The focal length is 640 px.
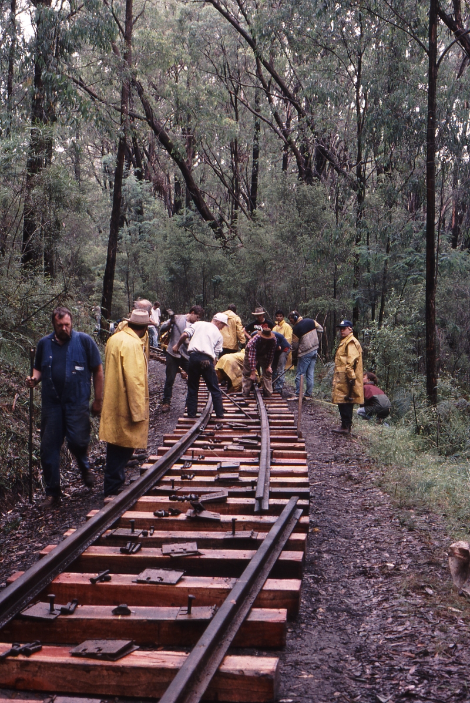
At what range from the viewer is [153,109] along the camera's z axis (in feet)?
82.5

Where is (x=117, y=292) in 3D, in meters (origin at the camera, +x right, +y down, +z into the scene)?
(-5.96, -3.00, 32.53)

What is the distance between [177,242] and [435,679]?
28.1 meters

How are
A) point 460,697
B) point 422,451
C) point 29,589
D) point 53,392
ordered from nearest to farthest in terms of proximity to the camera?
point 460,697 < point 29,589 < point 53,392 < point 422,451

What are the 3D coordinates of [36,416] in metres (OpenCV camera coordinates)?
(-2.64, 0.87, 8.54)

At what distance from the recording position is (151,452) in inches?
360

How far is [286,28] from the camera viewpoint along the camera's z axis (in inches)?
815

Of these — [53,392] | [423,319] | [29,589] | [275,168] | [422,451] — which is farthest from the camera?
[275,168]

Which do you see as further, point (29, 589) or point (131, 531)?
point (131, 531)

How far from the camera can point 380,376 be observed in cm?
1677

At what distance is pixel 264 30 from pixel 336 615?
67.8 ft

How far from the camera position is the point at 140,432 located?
630cm

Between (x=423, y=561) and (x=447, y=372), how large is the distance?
1309 cm

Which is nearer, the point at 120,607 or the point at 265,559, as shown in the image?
the point at 120,607

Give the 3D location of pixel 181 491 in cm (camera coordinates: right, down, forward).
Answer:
(-49, 128, 585)

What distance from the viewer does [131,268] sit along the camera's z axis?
34.3 metres

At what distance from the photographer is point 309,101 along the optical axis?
23078 millimetres

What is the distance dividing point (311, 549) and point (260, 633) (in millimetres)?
1957

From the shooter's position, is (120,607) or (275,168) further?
(275,168)

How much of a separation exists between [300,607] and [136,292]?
97.9 ft

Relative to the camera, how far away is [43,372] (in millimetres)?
6480

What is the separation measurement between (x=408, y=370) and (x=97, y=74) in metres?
11.8

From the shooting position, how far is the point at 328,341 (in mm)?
22016
